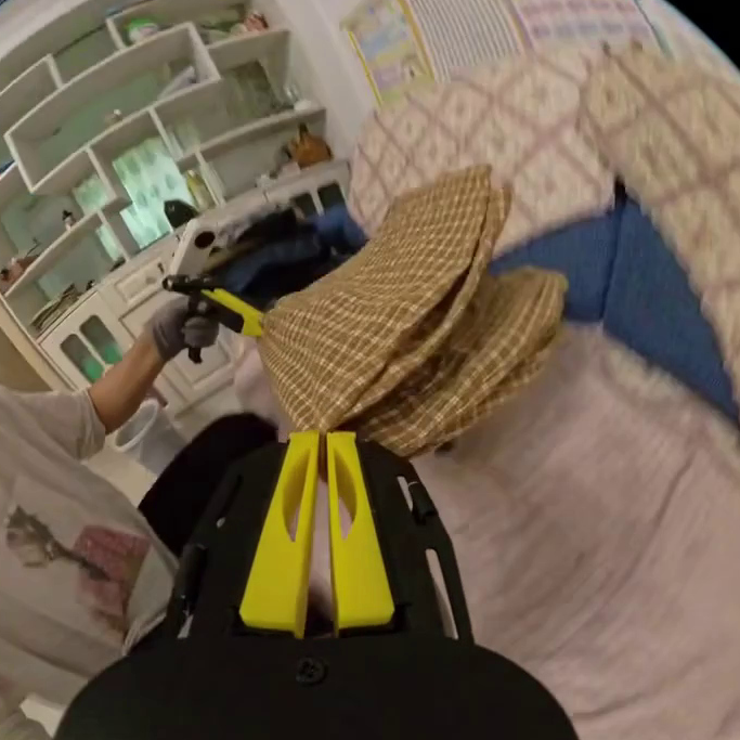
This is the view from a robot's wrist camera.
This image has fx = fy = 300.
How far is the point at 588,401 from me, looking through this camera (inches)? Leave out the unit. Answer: 17.8
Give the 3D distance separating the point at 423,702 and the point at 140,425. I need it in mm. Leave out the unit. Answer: 1944
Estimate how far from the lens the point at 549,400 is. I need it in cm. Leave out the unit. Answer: 47.9
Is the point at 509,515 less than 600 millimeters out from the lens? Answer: yes
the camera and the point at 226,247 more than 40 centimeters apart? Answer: yes
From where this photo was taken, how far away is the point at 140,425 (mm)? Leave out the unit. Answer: 1425
